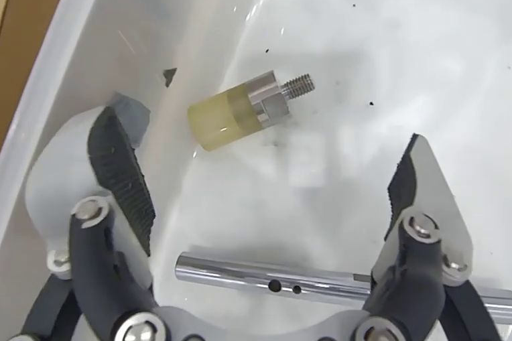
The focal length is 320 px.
Operator: Compared to 0.01 m, is the threaded stud located at (241,108) wider?
A) Yes
B) No
Robot: A) Yes
Operator: If you measured the threaded stud located at (241,108) with a tape, what would you get along its longest side?
A) 0.035 m
B) 0.064 m
C) 0.020 m
Robot: B) 0.064 m
Operator: In three-dimensional space, how far apart are the chrome rod located at (274,279) and the threaded stud located at (241,108)?
A) 0.328 m
B) 0.083 m
C) 0.651 m
D) 0.166 m
Robot: B) 0.083 m
Operator: How far does the camera sit from the threaded stud located at (241,108)?
A) 0.154 m
B) 0.287 m
Robot: A) 0.154 m
Operator: How much distance separates the camera from the chrome rod located at (274,279)?
A) 0.153 m
B) 0.331 m
Robot: A) 0.153 m
